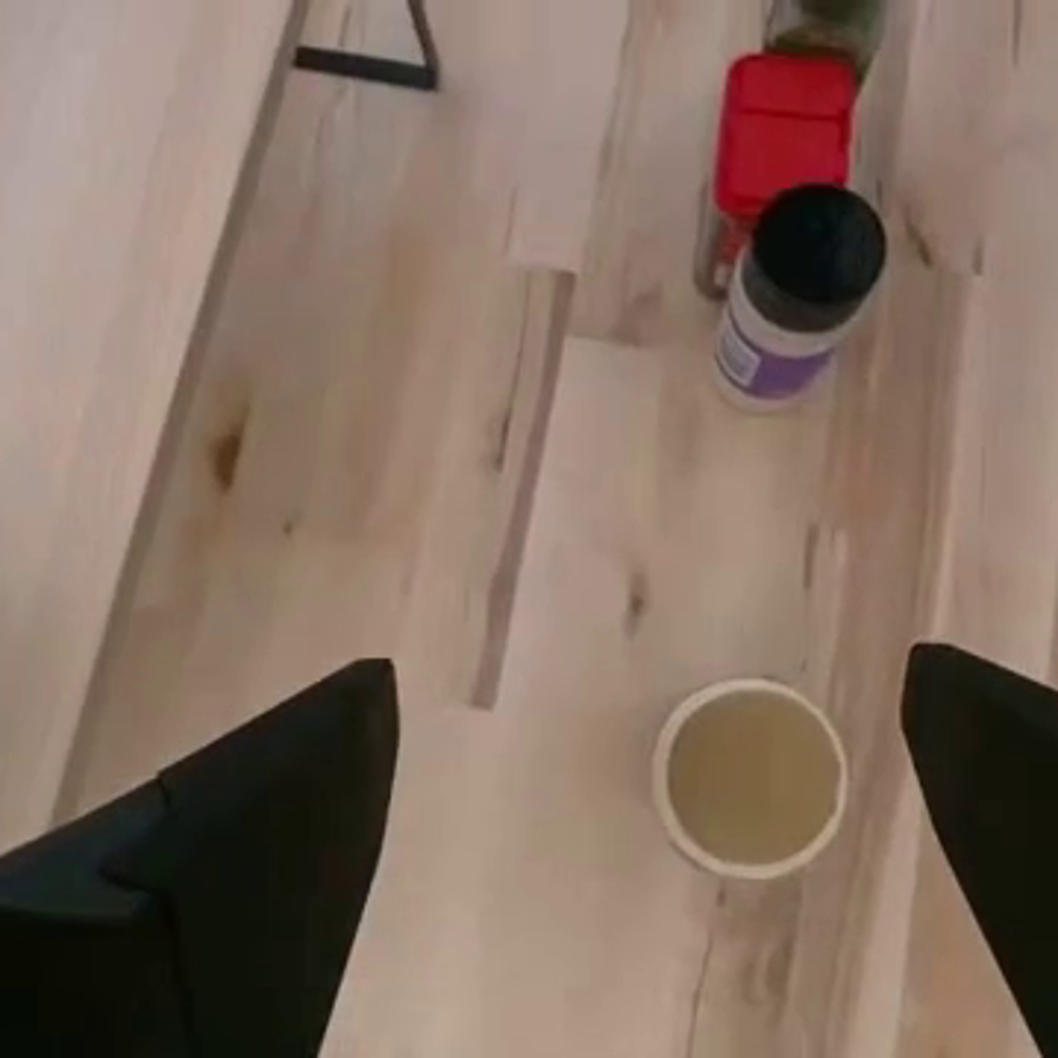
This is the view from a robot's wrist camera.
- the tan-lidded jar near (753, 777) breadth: 0.06 m
